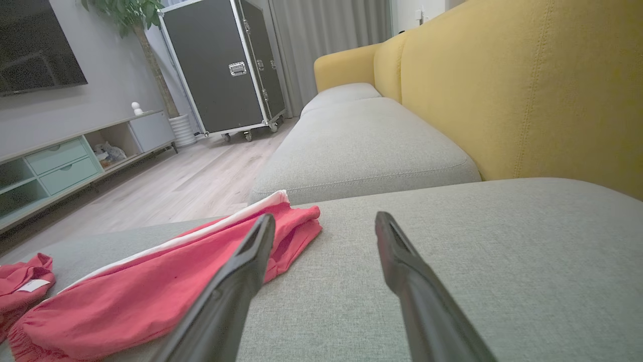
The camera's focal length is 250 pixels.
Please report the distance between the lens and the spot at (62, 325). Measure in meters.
0.193 m
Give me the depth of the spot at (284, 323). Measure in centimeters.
20.9 cm
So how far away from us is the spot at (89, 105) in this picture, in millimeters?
2193 mm
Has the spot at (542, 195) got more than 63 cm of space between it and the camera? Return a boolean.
false
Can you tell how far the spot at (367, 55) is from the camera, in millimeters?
2358 mm
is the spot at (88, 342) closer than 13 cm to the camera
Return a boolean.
false
